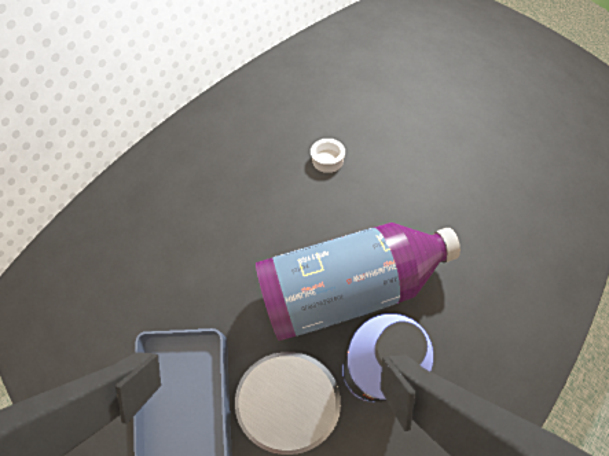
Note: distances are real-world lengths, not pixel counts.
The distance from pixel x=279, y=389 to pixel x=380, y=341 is 0.111 meters.
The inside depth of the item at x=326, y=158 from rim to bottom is 0.013 meters.
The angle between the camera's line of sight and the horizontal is 60°.
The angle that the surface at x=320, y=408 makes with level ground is 0°.
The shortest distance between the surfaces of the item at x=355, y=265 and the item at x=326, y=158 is 0.103 meters.
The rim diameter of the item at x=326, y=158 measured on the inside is 0.030 meters.
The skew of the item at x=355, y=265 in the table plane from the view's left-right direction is 17°.
